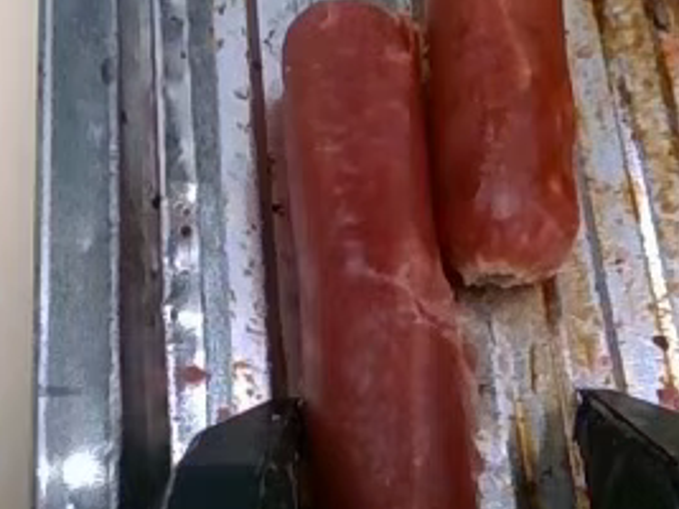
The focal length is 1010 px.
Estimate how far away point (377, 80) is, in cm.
10.3
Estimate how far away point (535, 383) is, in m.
0.108
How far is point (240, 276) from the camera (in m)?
0.109
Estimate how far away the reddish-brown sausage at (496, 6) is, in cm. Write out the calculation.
True span ≈ 1.5 cm
Edges: (427, 10), (561, 3)
Span in pixels = √((561 − 427)² + (10 − 3)²) = 134 px
Depth = focal length × true span / span in pixels = 1010 × 1.5 / 134 = 11.3 cm
